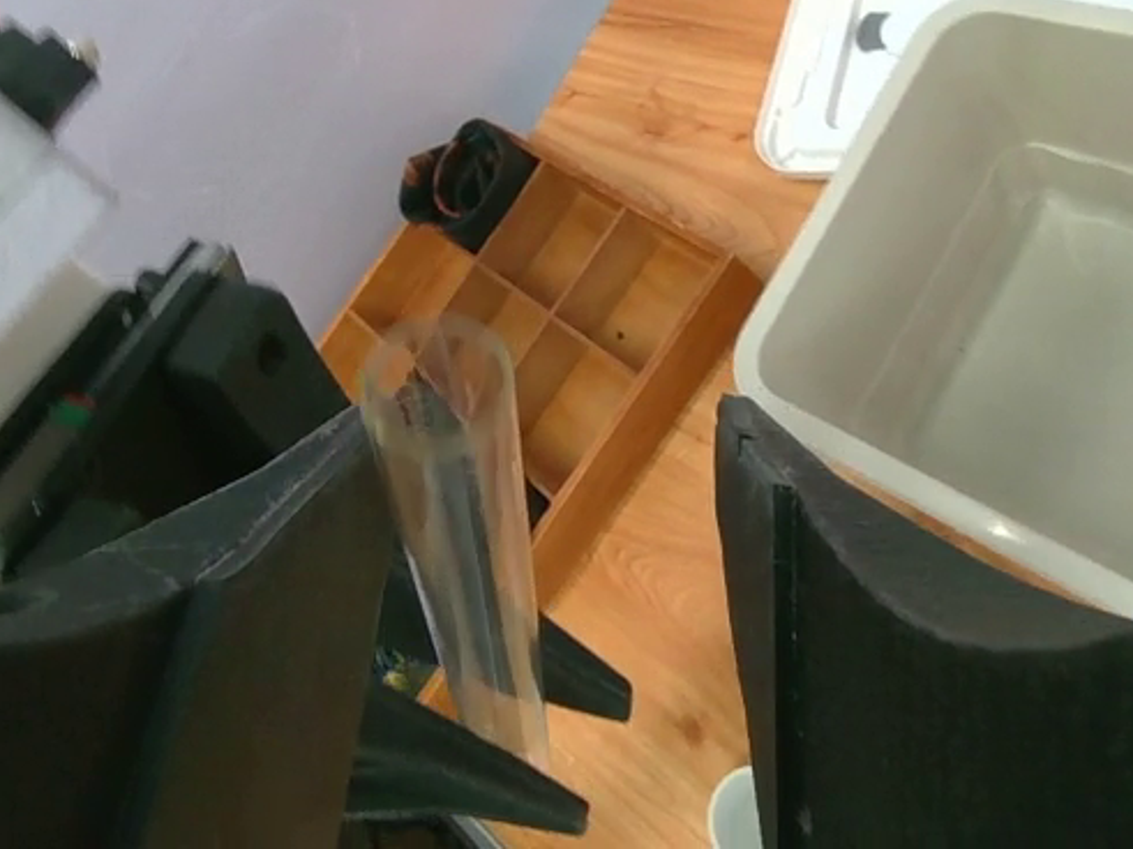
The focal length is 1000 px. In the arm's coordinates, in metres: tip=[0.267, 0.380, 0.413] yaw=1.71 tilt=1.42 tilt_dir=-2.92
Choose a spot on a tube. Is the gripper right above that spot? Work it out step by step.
Tube: pixel (451, 397)
Going straight down, the gripper lands at: (556, 419)
Offset right in the image ≈ -0.002 m
Offset up in the image ≈ -0.005 m (as if seen from straight overhead; perspective puts the point's pixel above the landing spot)
Image right, in the arm's axes = (cos(yaw), sin(yaw)) = (cos(1.71), sin(1.71)) = (-0.139, 0.990)
Image up, in the arm's axes = (-sin(yaw), cos(yaw)) = (-0.990, -0.139)
Move = offset right × image right + offset up × image up = -0.002 × (-0.139, 0.990) + (-0.005) × (-0.990, -0.139) = (0.005, -0.001) m
Target = tip + move = (0.267, 0.380) + (0.005, -0.001) = (0.272, 0.379) m
Length of the move = √(0.005² + (-0.001)²) = 0.005 m
Lined up (within 0.02 m)? 0.005 < 0.02, so yes
